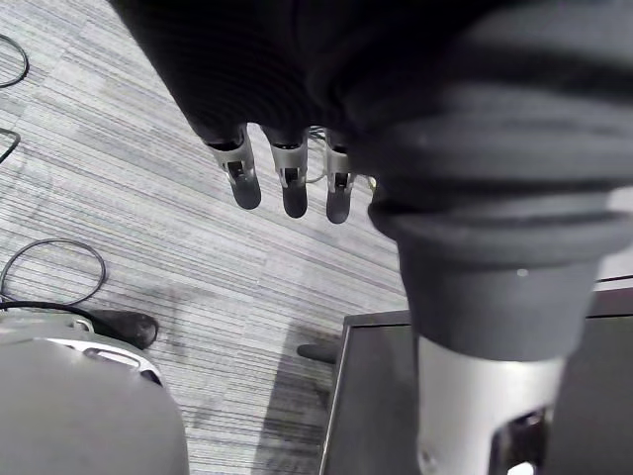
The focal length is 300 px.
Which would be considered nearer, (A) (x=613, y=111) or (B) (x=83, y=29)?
(A) (x=613, y=111)

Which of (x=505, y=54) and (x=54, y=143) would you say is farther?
(x=54, y=143)

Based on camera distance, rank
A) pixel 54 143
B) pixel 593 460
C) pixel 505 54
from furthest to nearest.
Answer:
pixel 54 143
pixel 593 460
pixel 505 54

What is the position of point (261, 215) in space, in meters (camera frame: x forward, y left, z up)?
(0.638, 0.138, 0.075)

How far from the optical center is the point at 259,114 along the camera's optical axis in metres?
0.079

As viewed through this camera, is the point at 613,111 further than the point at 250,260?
No

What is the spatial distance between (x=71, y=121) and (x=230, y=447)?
636 mm

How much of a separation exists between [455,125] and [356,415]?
0.370 metres

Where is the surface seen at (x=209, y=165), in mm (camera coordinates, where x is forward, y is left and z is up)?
(605, 237, 172)

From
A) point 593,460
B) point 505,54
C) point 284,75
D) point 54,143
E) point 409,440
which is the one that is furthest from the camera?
point 54,143

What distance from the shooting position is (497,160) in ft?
0.149

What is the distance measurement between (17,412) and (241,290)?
0.452m

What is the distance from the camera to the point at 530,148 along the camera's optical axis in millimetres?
44

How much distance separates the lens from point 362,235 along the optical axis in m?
0.748

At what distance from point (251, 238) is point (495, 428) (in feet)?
1.946

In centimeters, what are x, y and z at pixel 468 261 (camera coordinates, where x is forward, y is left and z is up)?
(5.1, -2.5, -0.2)

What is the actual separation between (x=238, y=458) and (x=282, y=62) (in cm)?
63.9

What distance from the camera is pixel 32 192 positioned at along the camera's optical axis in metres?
0.470

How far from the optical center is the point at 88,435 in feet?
0.503

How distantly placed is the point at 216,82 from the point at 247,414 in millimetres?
602

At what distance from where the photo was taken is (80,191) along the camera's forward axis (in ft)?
1.636

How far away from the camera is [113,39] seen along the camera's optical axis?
0.563 metres

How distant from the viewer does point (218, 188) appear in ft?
1.985
